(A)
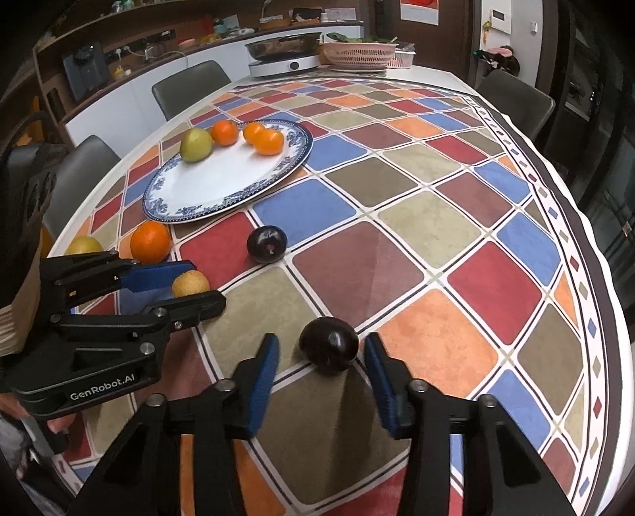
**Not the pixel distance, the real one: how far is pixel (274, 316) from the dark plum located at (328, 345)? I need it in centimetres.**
~4.8 cm.

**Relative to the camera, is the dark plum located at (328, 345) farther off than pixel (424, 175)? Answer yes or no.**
No.

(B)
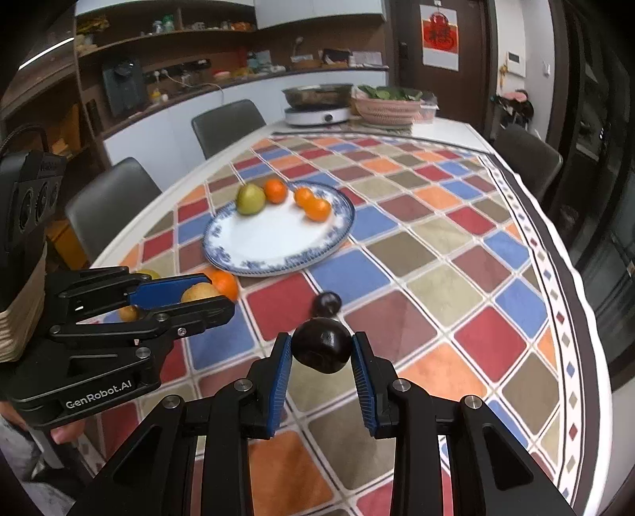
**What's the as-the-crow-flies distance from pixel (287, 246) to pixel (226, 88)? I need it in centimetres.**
~146.0 cm.

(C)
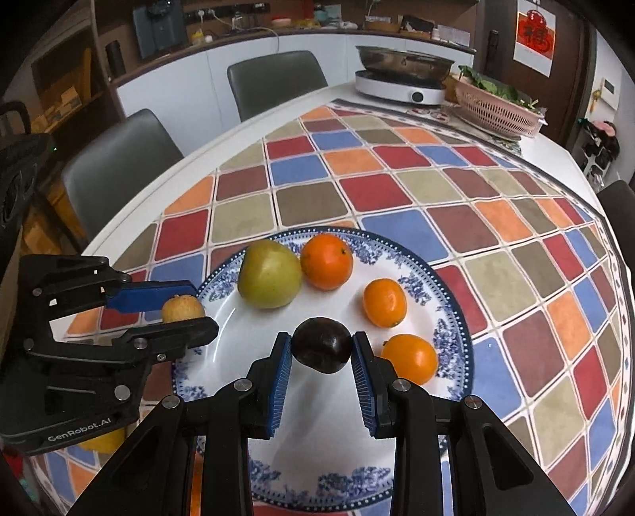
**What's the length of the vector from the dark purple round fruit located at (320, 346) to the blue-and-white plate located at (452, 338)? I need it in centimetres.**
~10.1 cm.

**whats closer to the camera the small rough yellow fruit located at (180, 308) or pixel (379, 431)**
Pixel (379, 431).

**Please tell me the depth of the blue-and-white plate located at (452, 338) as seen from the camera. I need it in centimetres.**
~15.1 cm.

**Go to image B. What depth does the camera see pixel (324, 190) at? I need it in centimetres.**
~37.3 cm.

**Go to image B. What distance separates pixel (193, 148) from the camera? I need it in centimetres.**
~104.0 cm.

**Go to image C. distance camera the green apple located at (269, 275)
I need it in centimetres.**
~15.4 cm.

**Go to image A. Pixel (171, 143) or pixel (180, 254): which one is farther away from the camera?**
Pixel (171, 143).

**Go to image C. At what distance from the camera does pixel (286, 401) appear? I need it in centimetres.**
~14.4 cm.

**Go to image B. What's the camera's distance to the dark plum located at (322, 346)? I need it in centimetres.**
~10.9 cm.

